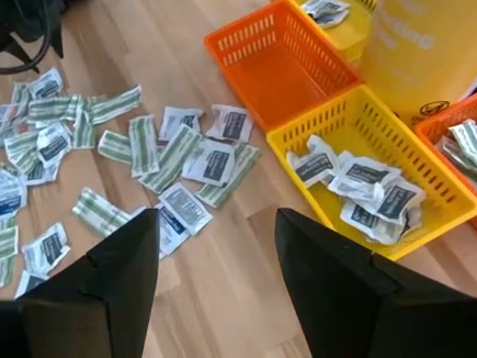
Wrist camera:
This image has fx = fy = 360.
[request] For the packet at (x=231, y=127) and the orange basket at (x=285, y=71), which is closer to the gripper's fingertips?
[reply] the packet
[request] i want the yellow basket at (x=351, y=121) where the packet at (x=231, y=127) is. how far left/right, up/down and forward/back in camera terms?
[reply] left by 12.6 cm, then down by 0.4 cm, then forward by 3.9 cm
